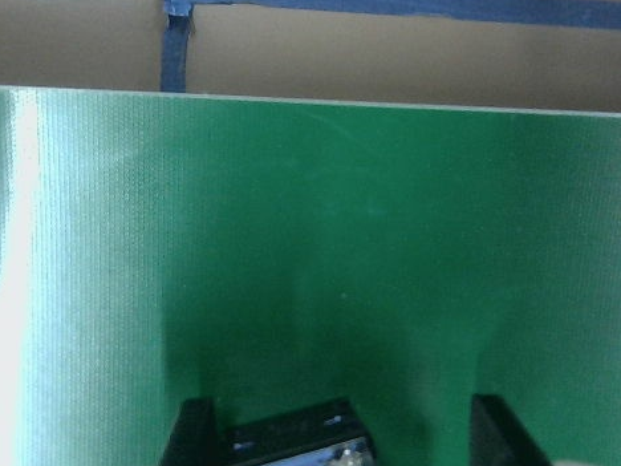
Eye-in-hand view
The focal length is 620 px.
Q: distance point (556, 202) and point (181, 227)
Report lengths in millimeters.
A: 95 millimeters
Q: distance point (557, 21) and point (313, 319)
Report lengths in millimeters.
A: 144 millimeters
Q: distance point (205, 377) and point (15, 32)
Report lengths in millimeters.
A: 136 millimeters
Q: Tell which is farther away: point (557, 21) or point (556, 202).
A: point (557, 21)
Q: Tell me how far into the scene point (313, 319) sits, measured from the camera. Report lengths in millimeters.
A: 157 millimeters
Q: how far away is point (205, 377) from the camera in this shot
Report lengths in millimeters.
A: 156 millimeters
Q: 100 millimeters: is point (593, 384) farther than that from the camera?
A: yes
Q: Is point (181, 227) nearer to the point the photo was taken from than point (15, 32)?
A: yes
